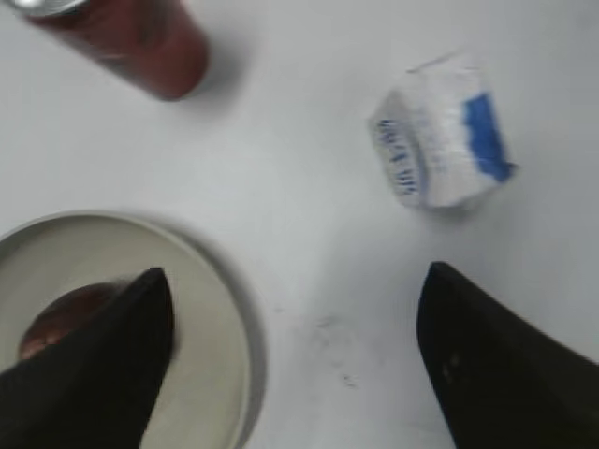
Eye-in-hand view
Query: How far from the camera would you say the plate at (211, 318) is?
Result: Around 12.0 inches.
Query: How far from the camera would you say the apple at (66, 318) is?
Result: Around 10.5 inches.
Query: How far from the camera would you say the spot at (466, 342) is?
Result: Around 3.7 inches.
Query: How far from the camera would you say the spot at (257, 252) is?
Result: Around 12.0 inches.
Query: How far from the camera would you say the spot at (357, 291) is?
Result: Around 11.8 inches.
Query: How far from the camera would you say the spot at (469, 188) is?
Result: Around 6.3 inches.
